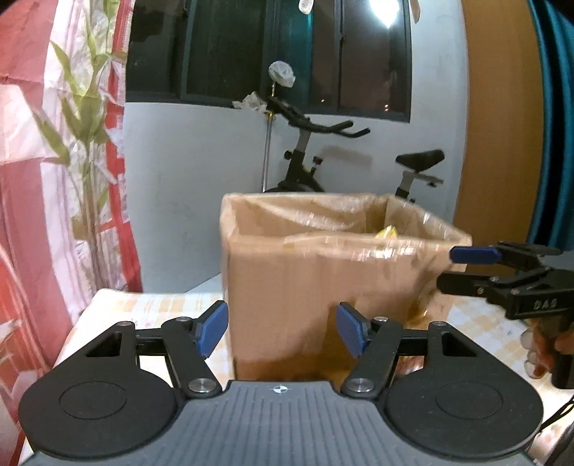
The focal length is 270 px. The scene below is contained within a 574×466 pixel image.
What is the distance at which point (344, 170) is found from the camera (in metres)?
1.518

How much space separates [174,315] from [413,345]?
1.478ft

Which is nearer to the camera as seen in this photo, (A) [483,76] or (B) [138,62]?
(A) [483,76]

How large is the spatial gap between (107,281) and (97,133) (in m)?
0.368

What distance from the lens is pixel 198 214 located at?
4.335 ft

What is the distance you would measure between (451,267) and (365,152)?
130.5 centimetres

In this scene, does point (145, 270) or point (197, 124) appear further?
point (197, 124)

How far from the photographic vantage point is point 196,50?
1.168 meters

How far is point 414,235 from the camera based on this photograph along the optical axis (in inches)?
14.66

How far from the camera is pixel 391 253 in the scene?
9.65 inches

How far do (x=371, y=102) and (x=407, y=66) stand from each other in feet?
1.097

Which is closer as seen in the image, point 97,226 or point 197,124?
point 97,226

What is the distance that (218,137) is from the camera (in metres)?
1.329

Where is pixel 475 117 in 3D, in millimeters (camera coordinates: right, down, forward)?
(642, -414, 639)

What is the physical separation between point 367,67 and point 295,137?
0.665m

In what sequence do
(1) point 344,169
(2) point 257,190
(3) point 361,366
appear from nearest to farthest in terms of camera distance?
(3) point 361,366 < (1) point 344,169 < (2) point 257,190

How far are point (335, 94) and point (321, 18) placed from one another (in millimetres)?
643

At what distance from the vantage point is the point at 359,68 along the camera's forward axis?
4.470ft

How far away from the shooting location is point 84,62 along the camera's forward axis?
34.7cm

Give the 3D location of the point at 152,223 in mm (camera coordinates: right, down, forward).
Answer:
(-557, -86, 1077)

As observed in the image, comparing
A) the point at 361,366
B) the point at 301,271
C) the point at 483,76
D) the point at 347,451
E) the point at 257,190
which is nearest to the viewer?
the point at 347,451

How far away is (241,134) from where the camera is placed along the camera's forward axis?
147.8 centimetres

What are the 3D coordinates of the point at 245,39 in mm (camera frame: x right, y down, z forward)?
(-237, -1377, 1423)
